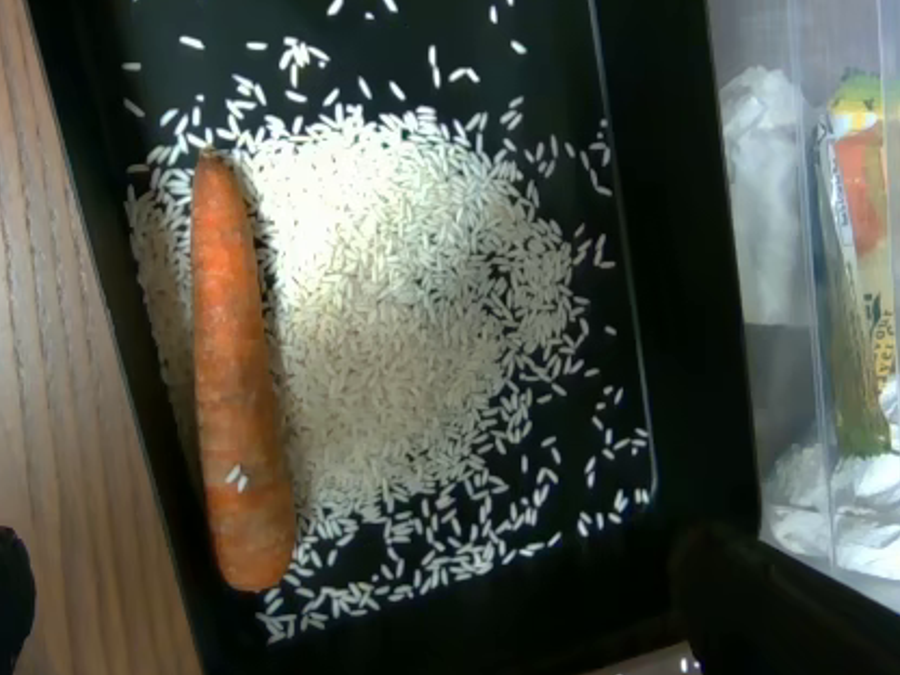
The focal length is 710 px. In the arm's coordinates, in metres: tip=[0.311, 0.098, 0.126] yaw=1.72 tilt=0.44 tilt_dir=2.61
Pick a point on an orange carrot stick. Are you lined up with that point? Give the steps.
Orange carrot stick: pixel (239, 377)
Going straight down, the gripper lands at: (232, 386)
Error right in the image ≈ 0.001 m
Error up in the image ≈ 0.003 m
Image right, in the arm's axes = (cos(yaw), sin(yaw)) = (cos(1.72), sin(1.72)) = (-0.149, 0.989)
Image up, in the arm's axes = (-sin(yaw), cos(yaw)) = (-0.989, -0.149)
Move = error right × image right + error up × image up = 0.001 × (-0.149, 0.989) + 0.003 × (-0.989, -0.149) = (-0.003, 0.001) m
Target = tip + move = (0.311, 0.098) + (-0.003, 0.001) = (0.308, 0.099) m
Distance to move = √((-0.003)² + 0.001²) = 0.003 m
Lined up (within 0.02 m)? 0.003 < 0.02, so yes
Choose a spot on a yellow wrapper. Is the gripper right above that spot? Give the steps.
Yellow wrapper: pixel (862, 249)
Going straight down, the gripper lands at: (232, 386)
Error right in the image ≈ 0.210 m
Error up in the image ≈ 0.041 m
Image right, in the arm's axes = (cos(yaw), sin(yaw)) = (cos(1.72), sin(1.72)) = (-0.149, 0.989)
Image up, in the arm's axes = (-sin(yaw), cos(yaw)) = (-0.989, -0.149)
Move = error right × image right + error up × image up = 0.210 × (-0.149, 0.989) + 0.041 × (-0.989, -0.149) = (-0.072, 0.202) m
Target = tip + move = (0.311, 0.098) + (-0.072, 0.202) = (0.239, 0.300) m
Distance to move = √((-0.072)² + 0.202²) = 0.214 m
Lined up (within 0.02 m)? 0.214 ≥ 0.02, so no
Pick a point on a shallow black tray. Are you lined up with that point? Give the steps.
Shallow black tray: pixel (83, 120)
Going straight down, the gripper lands at: (232, 386)
Error right in the image ≈ -0.040 m
Error up in the image ≈ 0.076 m
Image right, in the arm's axes = (cos(yaw), sin(yaw)) = (cos(1.72), sin(1.72)) = (-0.149, 0.989)
Image up, in the arm's axes = (-sin(yaw), cos(yaw)) = (-0.989, -0.149)
Move = error right × image right + error up × image up = -0.040 × (-0.149, 0.989) + 0.076 × (-0.989, -0.149) = (-0.069, -0.051) m
Target = tip + move = (0.311, 0.098) + (-0.069, -0.051) = (0.242, 0.047) m
Distance to move = √((-0.069)² + (-0.051)²) = 0.086 m
Lined up (within 0.02 m)? 0.086 ≥ 0.02, so no
